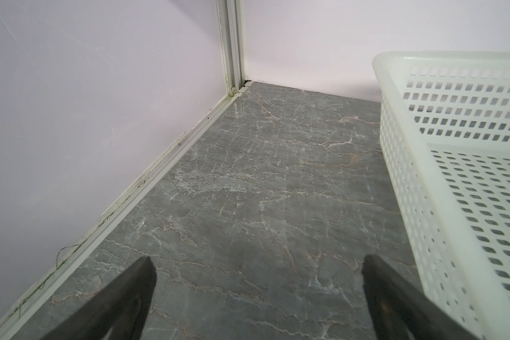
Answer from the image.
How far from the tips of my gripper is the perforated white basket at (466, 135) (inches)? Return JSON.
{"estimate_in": 13.1}

